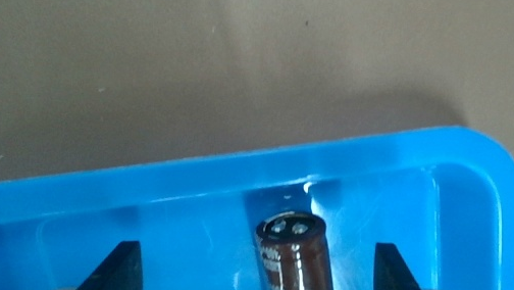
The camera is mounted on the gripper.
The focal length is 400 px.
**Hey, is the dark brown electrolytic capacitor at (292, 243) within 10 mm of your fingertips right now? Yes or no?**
no

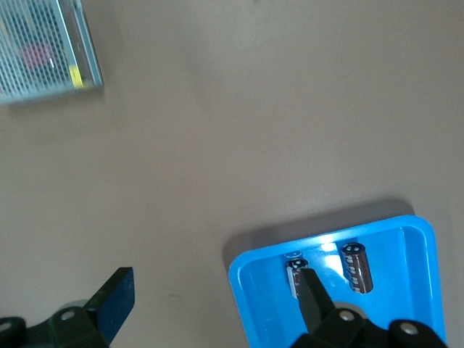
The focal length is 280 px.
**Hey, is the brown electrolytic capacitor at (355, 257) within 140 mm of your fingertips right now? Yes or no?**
no

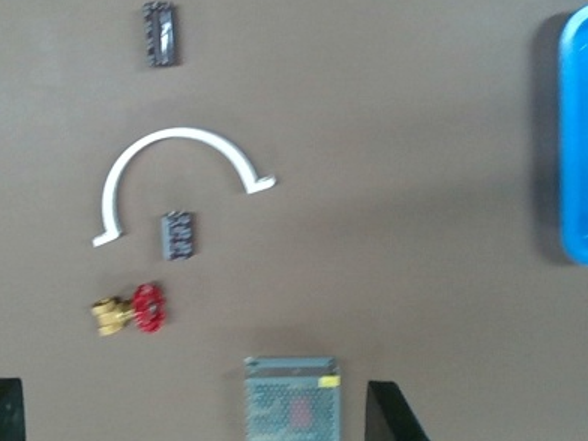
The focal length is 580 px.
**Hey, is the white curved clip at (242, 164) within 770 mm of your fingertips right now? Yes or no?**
yes

